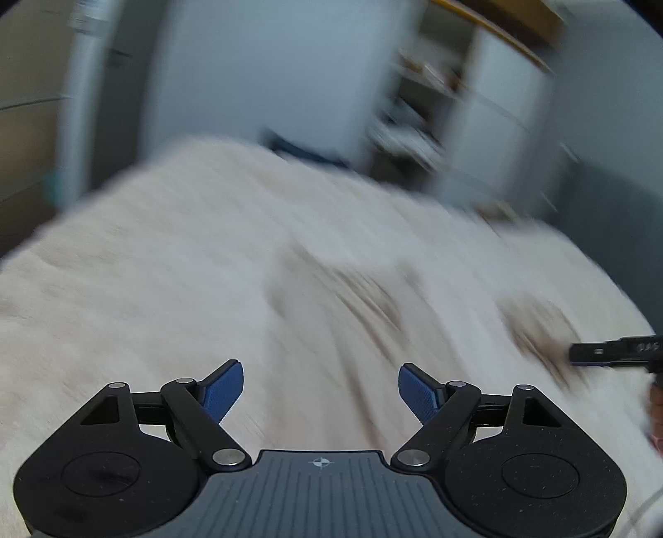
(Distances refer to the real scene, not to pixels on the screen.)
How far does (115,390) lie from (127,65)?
89.39 inches

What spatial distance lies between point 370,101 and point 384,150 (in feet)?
1.568

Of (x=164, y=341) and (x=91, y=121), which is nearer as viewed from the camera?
(x=164, y=341)

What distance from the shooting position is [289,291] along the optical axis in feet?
1.434

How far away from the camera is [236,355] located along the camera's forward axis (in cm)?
31.0

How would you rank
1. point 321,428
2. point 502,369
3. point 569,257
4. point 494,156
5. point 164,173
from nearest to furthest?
point 321,428 → point 502,369 → point 164,173 → point 569,257 → point 494,156

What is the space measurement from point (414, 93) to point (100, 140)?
221.4cm

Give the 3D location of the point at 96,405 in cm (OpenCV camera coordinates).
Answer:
(-7.0, 3.4, 7.2)

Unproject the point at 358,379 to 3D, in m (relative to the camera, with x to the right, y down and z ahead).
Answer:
(0.040, 0.096, 0.338)

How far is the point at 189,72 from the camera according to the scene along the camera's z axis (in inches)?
72.85

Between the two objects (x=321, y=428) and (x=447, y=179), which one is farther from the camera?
(x=447, y=179)

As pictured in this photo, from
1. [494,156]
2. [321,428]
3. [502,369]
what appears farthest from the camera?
[494,156]

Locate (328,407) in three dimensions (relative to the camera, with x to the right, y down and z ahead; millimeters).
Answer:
(6, 112, 295)

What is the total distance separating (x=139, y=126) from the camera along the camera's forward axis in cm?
176.3

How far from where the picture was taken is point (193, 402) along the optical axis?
8.3cm

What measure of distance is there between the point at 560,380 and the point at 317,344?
1.646ft

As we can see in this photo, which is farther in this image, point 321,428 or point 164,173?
point 164,173

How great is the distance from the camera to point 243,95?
1993mm

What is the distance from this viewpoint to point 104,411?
0.074 meters

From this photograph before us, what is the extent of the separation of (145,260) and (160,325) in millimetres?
144

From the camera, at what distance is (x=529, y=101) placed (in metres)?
1.582

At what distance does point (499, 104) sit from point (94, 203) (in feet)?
7.847

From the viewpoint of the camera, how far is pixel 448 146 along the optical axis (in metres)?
1.867
